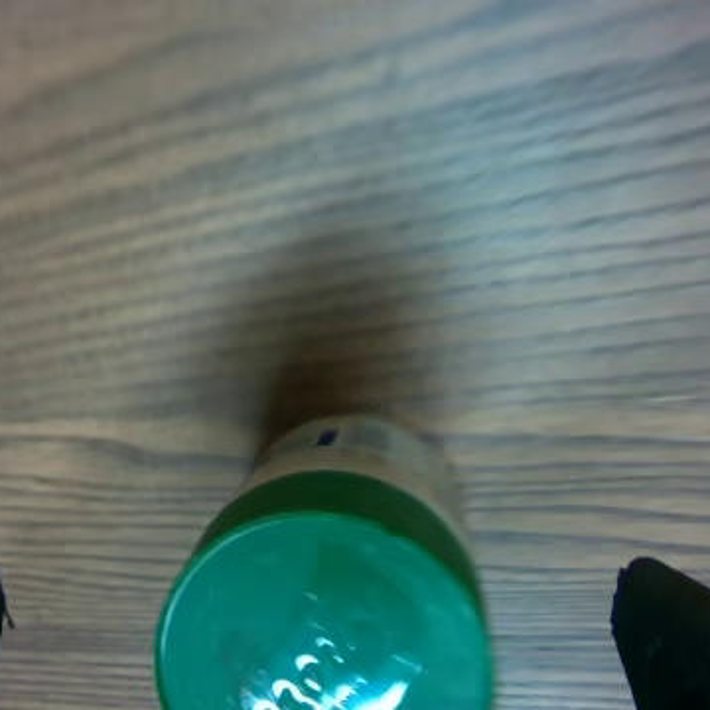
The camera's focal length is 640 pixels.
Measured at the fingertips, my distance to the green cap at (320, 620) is 21 millimeters.
